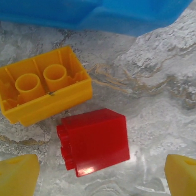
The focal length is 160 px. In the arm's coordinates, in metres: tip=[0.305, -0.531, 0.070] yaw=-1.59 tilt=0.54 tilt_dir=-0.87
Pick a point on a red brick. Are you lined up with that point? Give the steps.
Red brick: pixel (94, 142)
Where the gripper would land: (93, 155)
Error right in the image ≈ 0.001 m
Error up in the image ≈ 0.008 m
Image right, in the arm's axes = (cos(yaw), sin(yaw)) = (cos(-1.59), sin(-1.59)) = (-0.019, -1.000)
Image up, in the arm's axes = (-sin(yaw), cos(yaw)) = (1.000, -0.019)
Move = error right · image right + error up · image up = 0.001 · (-0.019, -1.000) + 0.008 · (1.000, -0.019) = (0.008, -0.001) m
Target = tip + move = (0.305, -0.531) + (0.008, -0.001) = (0.313, -0.532) m
Length of the move = √(0.008² + (-0.001)²) = 0.008 m
Lined up (within 0.02 m)? 0.008 < 0.02, so yes
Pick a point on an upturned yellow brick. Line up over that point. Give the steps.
Upturned yellow brick: pixel (42, 89)
Where the gripper would land: (93, 155)
Error right in the image ≈ -0.028 m
Error up in the image ≈ 0.041 m
Image right, in the arm's axes = (cos(yaw), sin(yaw)) = (cos(-1.59), sin(-1.59)) = (-0.019, -1.000)
Image up, in the arm's axes = (-sin(yaw), cos(yaw)) = (1.000, -0.019)
Move = error right · image right + error up · image up = -0.028 · (-0.019, -1.000) + 0.041 · (1.000, -0.019) = (0.042, 0.027) m
Target = tip + move = (0.305, -0.531) + (0.042, 0.027) = (0.347, -0.504) m
Length of the move = √(0.042² + 0.027²) = 0.050 m
Lined up before moving (within 0.02 m)? 0.050 ≥ 0.02, so no
